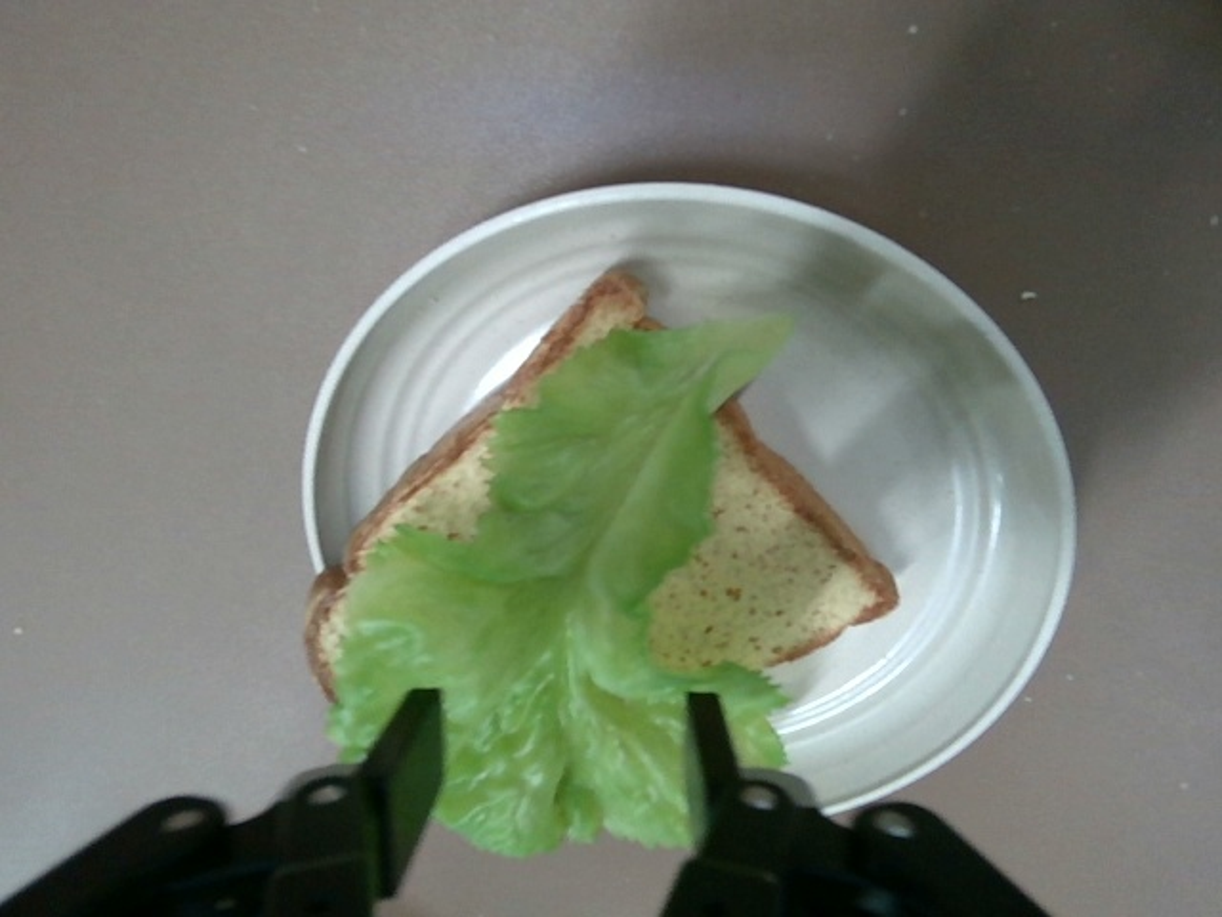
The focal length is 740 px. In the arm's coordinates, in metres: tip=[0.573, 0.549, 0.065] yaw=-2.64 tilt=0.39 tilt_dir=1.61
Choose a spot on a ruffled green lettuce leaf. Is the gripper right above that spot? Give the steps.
Ruffled green lettuce leaf: at (520, 619)
Spot straight below the gripper: (569, 721)
Gap right in the picture ≈ -0.012 m
Gap up in the picture ≈ 0.022 m
Picture right, in the arm's axes = (cos(yaw), sin(yaw)) = (cos(-2.64), sin(-2.64)) = (-0.877, -0.481)
Picture up, in the arm's axes = (-sin(yaw), cos(yaw)) = (0.481, -0.877)
Move = gap right * picture right + gap up * picture up = -0.012 * (-0.877, -0.481) + 0.022 * (0.481, -0.877) = (0.021, -0.014) m
Target = tip + move = (0.573, 0.549) + (0.021, -0.014) = (0.594, 0.535) m
Distance to move = sqrt(0.021^2 + (-0.014)^2) = 0.025 m
Lined up (within 0.02 m)? 0.025 >= 0.02, so no
